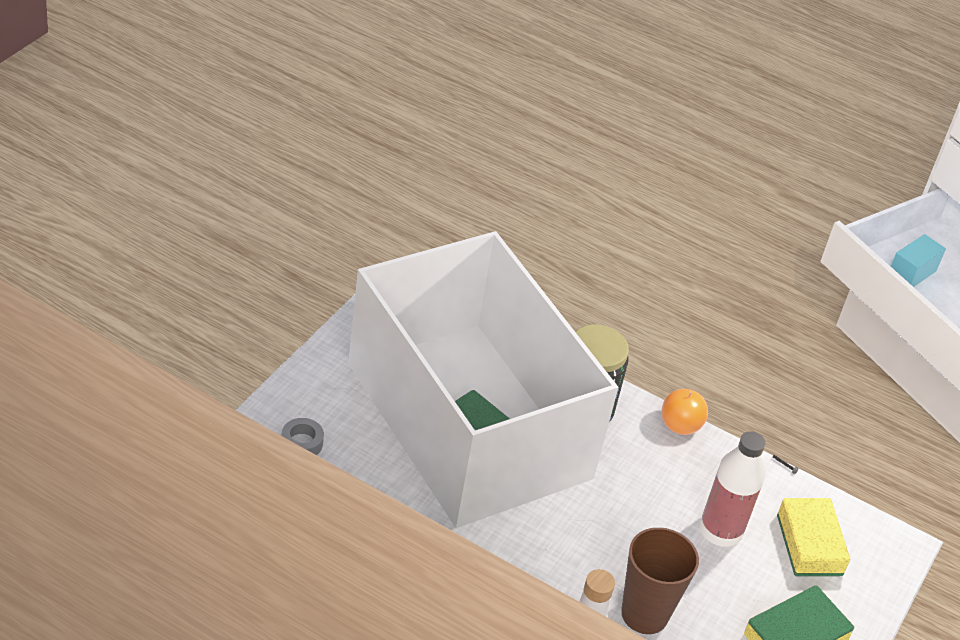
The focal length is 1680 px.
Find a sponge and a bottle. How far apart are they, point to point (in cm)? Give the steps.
Sponge: at (813, 537), depth ≈ 206.2 cm
Bottle: at (734, 492), depth ≈ 200.9 cm
Gap in the image plane ≈ 12.1 cm
Depth gap = 206.2 − 200.9 = 5.3 cm
Straight-line distance = √(gap in the image plane² + depth gap²) = √(12.1² + 5.3²) = 13.2 cm
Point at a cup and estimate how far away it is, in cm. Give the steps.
Pixel: (660, 563)
Edge pixels: (626, 577), (688, 585)
Size in the image = √((688 − 626)² + (585 − 577)²) = 63 px
Actual size ≈ 7.1 cm
Distance from the camera = focal length × actual size / size in the image = 1680 × 7.1 / 63 = 189.3 cm
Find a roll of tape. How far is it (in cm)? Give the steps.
Pixel: (306, 429)
Edge pixels: (287, 422), (322, 441)
Size in the image = √((322 − 287)² + (441 − 422)²) = 40 px
Actual size ≈ 5.2 cm
Distance from the camera = focal length × actual size / size in the image = 1680 × 5.2 / 40 = 218.4 cm
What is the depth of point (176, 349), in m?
3.091
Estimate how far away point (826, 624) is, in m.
1.975
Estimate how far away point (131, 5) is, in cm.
384.3
